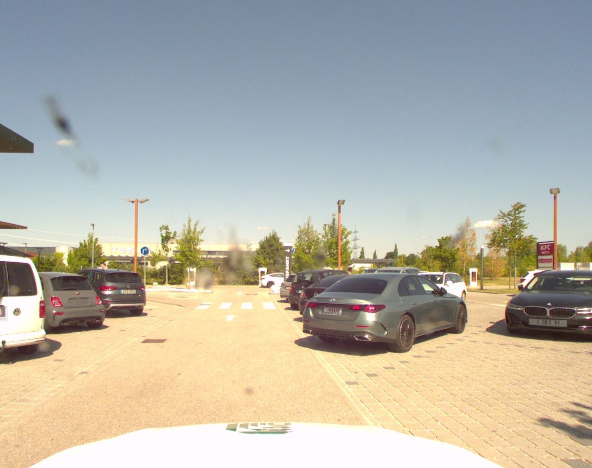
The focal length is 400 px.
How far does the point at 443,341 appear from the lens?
28.6 feet

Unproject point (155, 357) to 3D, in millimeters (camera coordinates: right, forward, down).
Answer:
(-2561, 6842, 2195)

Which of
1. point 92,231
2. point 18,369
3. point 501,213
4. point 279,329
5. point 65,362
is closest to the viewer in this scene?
point 18,369

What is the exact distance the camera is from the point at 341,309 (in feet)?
24.6

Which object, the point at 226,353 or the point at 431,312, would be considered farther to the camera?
the point at 431,312

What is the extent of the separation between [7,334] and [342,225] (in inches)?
942

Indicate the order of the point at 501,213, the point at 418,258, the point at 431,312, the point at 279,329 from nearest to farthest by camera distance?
the point at 431,312 < the point at 279,329 < the point at 501,213 < the point at 418,258

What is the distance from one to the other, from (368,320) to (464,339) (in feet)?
10.6

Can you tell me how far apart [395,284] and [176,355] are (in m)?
4.39

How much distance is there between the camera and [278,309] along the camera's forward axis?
15.6m

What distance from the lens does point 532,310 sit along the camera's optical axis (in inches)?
363

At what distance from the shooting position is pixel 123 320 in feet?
39.4

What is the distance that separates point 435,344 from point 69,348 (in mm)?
7443

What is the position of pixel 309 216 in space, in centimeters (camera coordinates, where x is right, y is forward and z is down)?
(77, 2817, -117)

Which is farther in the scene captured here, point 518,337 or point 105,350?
point 518,337

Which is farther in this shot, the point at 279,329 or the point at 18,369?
the point at 279,329

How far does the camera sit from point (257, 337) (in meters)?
8.98

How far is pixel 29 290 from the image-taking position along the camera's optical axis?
20.9 feet

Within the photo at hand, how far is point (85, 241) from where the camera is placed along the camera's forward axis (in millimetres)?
44016

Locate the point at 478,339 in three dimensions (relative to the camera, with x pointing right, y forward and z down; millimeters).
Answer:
(3892, 9018, 2284)

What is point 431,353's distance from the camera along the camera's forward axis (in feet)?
24.5

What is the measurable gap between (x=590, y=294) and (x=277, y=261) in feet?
118

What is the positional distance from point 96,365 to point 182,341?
235 centimetres
